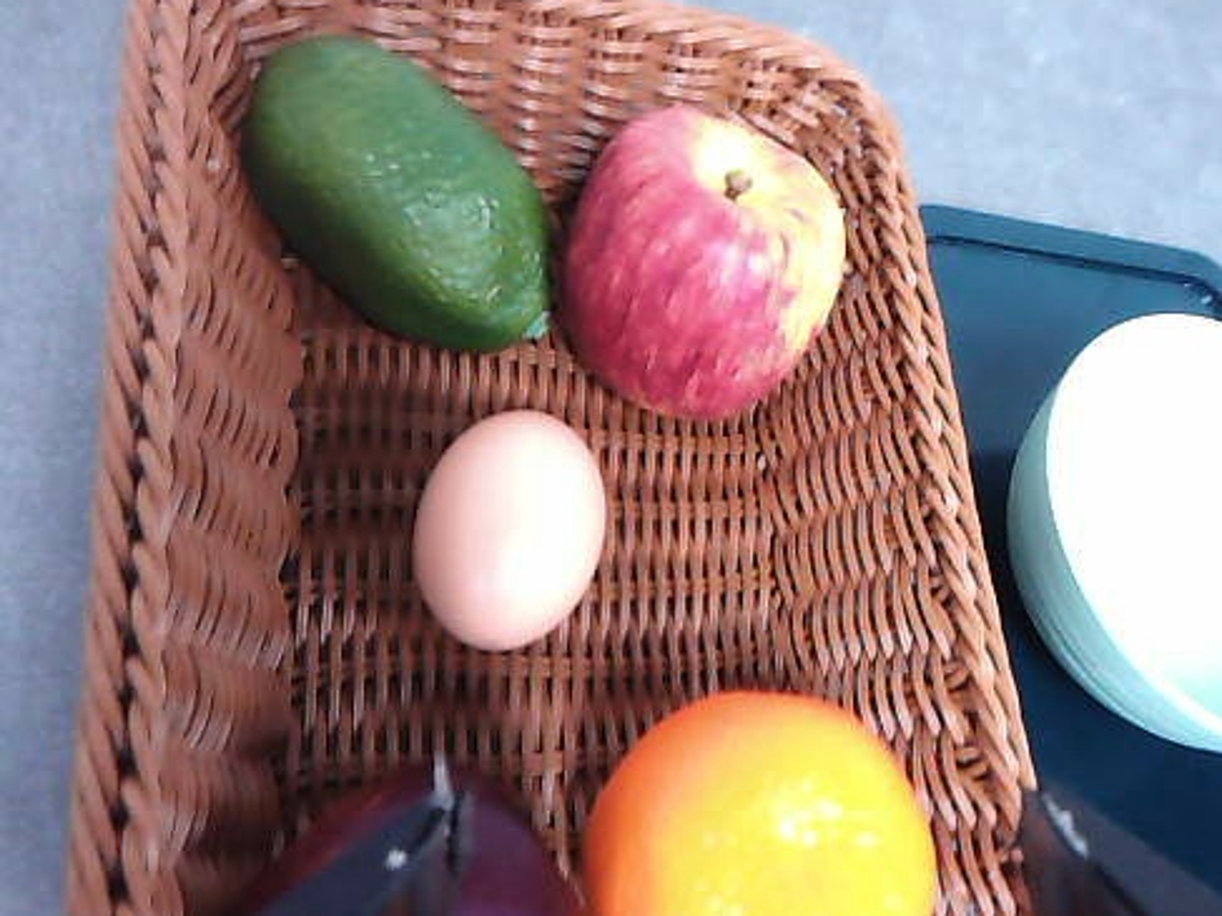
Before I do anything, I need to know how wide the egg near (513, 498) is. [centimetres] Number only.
4.3

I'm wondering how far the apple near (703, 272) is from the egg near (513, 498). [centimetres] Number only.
6.9

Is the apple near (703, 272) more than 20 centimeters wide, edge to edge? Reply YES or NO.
NO

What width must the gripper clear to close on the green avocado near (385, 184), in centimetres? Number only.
5.4

